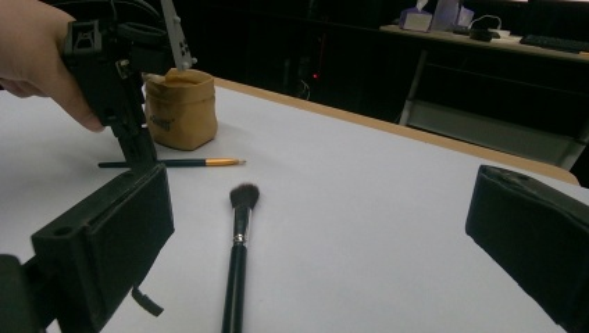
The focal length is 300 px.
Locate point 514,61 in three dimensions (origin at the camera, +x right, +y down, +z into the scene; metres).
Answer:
(0.674, -0.320, 0.913)

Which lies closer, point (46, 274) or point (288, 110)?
point (46, 274)

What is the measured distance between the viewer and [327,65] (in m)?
1.887

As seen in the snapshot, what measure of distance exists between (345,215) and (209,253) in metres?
0.122

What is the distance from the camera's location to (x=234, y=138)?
0.390m

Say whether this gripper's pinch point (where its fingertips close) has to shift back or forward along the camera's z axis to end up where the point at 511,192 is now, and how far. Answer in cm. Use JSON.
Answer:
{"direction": "back", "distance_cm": 3.9}

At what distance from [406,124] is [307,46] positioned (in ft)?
2.689

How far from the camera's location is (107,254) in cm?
6.1

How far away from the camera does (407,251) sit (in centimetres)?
24.0

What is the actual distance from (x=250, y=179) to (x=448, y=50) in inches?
37.97

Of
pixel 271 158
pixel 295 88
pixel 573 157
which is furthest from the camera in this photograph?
pixel 295 88

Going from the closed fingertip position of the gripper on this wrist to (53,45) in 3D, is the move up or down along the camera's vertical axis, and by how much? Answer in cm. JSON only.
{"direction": "up", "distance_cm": 9.8}

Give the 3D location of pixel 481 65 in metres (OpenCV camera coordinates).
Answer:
(0.883, -0.474, 1.411)

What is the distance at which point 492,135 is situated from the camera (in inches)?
58.24

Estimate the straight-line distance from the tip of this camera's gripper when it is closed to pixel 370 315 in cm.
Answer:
12.3

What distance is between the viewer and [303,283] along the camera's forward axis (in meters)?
0.207

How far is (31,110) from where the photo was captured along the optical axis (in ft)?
1.354

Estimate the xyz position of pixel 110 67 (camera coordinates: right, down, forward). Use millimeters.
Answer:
(-143, -78, 234)

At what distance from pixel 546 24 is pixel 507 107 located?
1.531ft

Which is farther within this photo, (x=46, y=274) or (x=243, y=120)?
(x=243, y=120)

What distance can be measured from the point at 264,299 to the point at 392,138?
0.309m

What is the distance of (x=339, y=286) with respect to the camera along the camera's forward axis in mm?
207

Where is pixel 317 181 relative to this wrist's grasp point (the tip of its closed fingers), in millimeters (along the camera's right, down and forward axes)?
(16, 9, 208)

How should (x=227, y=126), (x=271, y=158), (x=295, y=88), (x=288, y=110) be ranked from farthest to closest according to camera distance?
(x=295, y=88), (x=288, y=110), (x=227, y=126), (x=271, y=158)

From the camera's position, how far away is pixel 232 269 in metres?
0.200

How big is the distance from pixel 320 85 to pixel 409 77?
57.9cm
